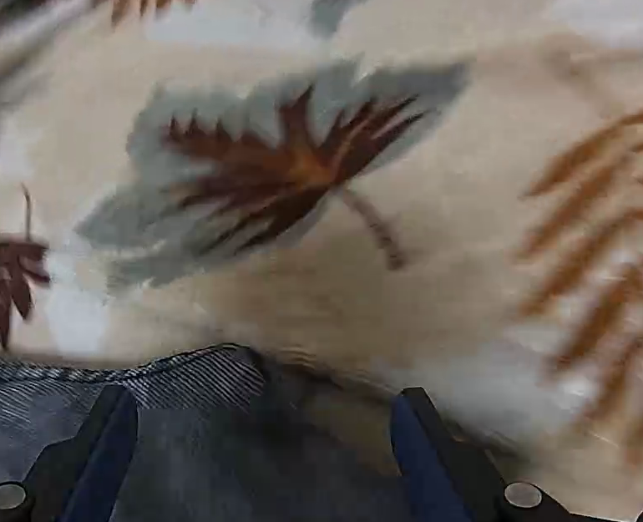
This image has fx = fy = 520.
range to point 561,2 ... 187 millimeters
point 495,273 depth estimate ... 153 millimeters
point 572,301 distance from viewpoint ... 142 millimeters
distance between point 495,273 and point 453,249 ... 16 millimeters
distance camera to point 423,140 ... 179 millimeters
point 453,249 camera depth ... 160 millimeters
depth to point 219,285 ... 178 millimeters
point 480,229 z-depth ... 160 millimeters
